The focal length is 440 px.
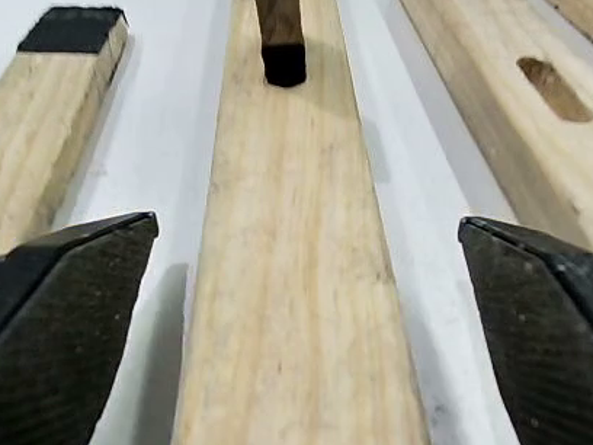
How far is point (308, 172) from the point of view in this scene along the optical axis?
0.100 metres

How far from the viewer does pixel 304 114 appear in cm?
11.0

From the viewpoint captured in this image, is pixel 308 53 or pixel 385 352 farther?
pixel 308 53

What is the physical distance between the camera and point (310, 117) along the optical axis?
110 millimetres

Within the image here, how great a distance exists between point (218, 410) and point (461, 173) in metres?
0.102

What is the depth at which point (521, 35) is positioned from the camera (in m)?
0.144

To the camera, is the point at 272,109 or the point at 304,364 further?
the point at 272,109

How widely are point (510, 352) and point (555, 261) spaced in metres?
0.020

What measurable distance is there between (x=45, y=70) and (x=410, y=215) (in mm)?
116

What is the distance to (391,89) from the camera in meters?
0.160

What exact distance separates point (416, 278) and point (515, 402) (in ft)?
0.136

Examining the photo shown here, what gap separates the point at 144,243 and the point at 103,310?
21 mm

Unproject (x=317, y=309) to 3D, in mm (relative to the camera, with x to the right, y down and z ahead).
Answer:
(4, 16, 80)

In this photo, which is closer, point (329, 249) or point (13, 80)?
point (329, 249)

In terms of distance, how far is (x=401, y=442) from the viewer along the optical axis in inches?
2.68

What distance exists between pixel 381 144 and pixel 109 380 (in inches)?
3.94

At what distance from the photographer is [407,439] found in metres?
0.069

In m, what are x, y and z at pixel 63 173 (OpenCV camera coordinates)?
(-0.061, -0.013, 0.118)

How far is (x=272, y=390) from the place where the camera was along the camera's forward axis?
7.1 cm

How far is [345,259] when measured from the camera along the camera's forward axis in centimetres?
8.6

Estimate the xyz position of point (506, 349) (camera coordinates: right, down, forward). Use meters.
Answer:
(0.038, 0.023, 0.078)
